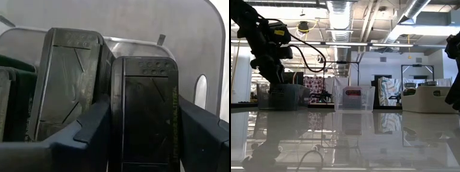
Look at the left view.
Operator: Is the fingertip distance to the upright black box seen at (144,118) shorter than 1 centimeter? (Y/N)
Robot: N.
